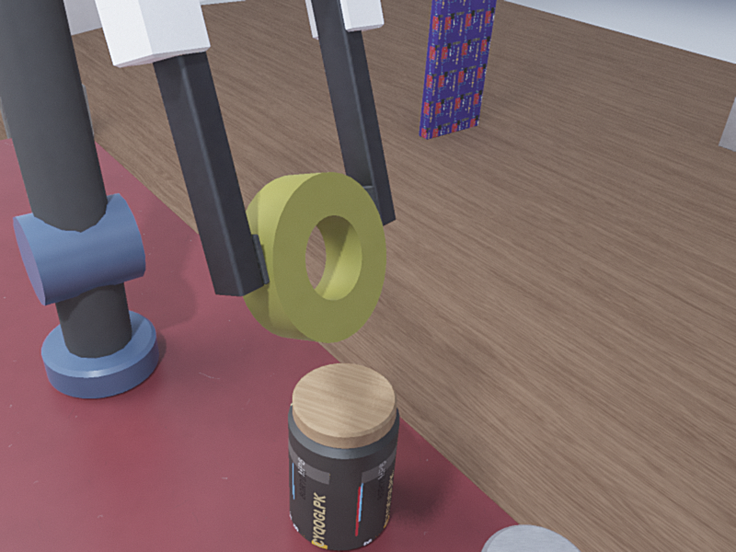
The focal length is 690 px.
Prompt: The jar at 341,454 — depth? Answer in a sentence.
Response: I'd say 481 mm.

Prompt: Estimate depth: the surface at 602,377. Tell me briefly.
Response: Roughly 1705 mm.

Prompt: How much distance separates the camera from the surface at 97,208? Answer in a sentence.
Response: The surface at 97,208 sits about 605 mm away.

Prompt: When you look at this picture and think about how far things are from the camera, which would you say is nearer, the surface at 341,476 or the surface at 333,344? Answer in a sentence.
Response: The surface at 341,476 is nearer.

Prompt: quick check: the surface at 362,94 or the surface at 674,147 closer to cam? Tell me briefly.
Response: the surface at 362,94

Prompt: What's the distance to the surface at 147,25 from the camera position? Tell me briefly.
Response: About 192 mm.

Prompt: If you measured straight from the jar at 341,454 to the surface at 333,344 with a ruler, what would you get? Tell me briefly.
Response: Close to 1278 mm.

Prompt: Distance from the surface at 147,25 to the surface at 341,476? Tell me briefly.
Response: approx 369 mm

